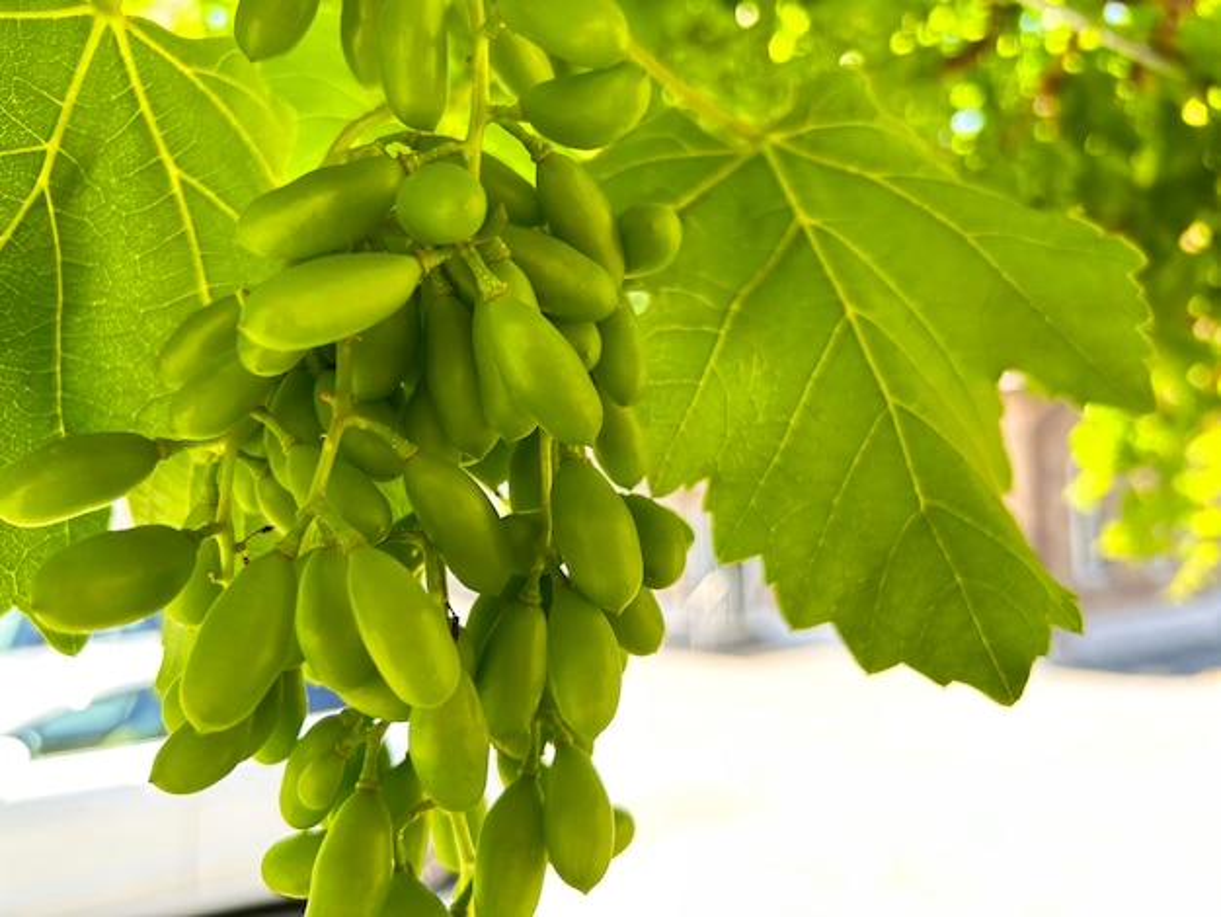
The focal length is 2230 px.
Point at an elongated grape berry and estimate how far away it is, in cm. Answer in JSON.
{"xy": [112, 578], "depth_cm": 26.7}
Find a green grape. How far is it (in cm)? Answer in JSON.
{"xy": [240, 644], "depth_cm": 25.4}
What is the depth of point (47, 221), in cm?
34.7
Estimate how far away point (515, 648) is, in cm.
27.0
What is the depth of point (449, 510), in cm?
26.6
